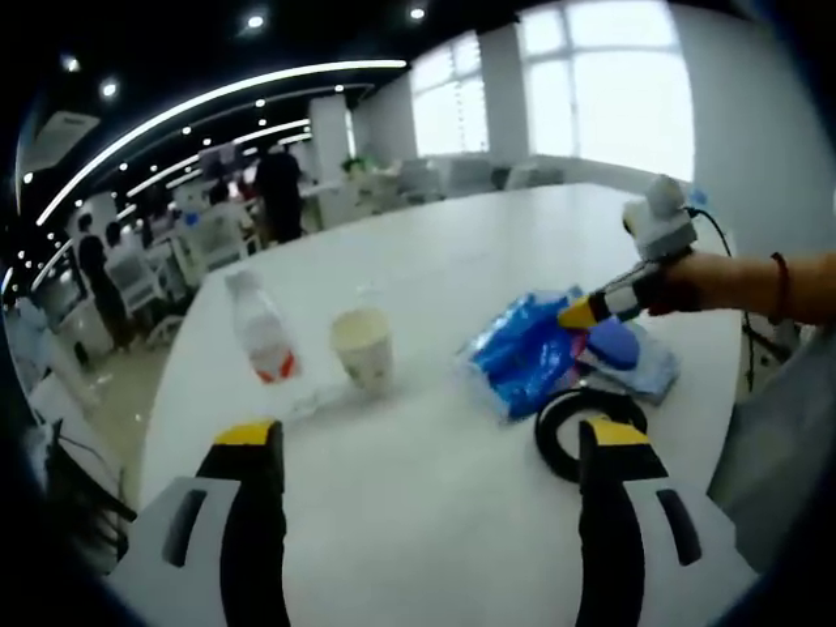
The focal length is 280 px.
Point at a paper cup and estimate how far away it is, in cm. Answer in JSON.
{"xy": [362, 349], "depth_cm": 25.0}
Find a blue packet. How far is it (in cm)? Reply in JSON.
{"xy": [529, 353], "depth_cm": 27.4}
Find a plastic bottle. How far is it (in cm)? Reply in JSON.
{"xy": [259, 329], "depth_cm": 20.9}
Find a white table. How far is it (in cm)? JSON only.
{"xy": [431, 523], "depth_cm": 16.9}
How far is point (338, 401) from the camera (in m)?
0.29
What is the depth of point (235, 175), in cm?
231.4
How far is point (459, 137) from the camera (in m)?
3.29
